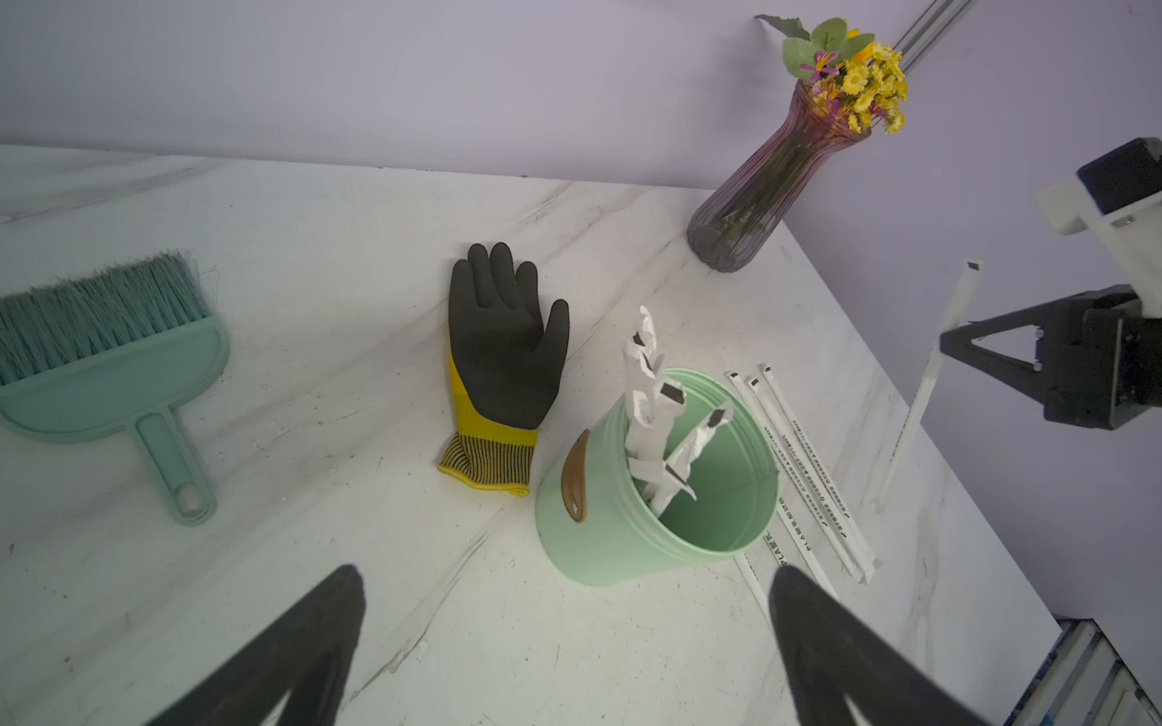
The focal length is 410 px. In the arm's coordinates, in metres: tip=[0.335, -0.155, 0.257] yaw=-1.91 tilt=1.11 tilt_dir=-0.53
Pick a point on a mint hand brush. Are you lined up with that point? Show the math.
Mint hand brush: pixel (108, 363)
Where the gripper would land if lowered straight down: (450, 635)
Error right in the picture ≈ -0.250 m
Error up in the picture ≈ 0.141 m
Picture right, in the arm's axes = (cos(yaw), sin(yaw)) = (cos(-1.91), sin(-1.91)) = (-0.333, -0.943)
Picture up, in the arm's axes = (-sin(yaw), cos(yaw)) = (0.943, -0.333)
Move = error right · picture right + error up · picture up = -0.250 · (-0.333, -0.943) + 0.141 · (0.943, -0.333) = (0.216, 0.189) m
Goal = tip + move = (0.335, -0.155) + (0.216, 0.189) = (0.551, 0.034) m
Length of the move = √(0.216² + 0.189²) = 0.287 m
Lined up (within 0.02 m)? 0.287 ≥ 0.02, so no
